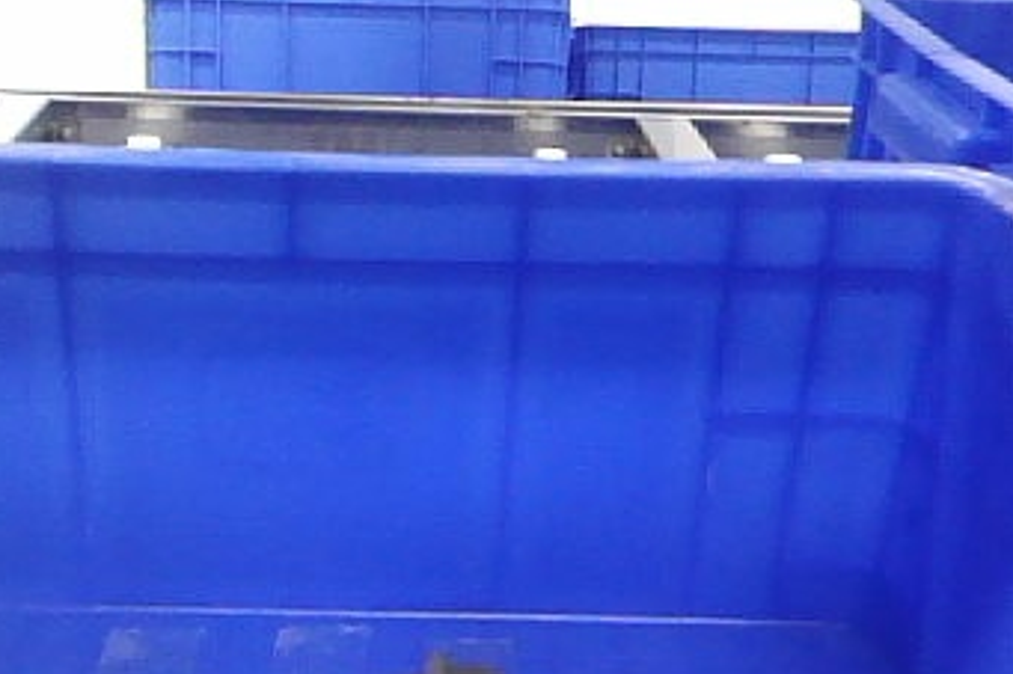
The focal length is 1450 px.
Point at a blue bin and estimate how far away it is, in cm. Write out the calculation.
Pixel: (227, 31)
Opposite edges: (148, 26), (569, 41)
Apparent span = √((569 − 148)² + (41 − 26)²) = 421 px
Real span ≈ 30.9 cm
Distance from the camera = focal length × real span / apparent span = 1450 × 30.9 / 421 = 106.4 cm
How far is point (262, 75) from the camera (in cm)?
107.8
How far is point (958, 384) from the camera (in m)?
0.413
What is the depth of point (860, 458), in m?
0.442
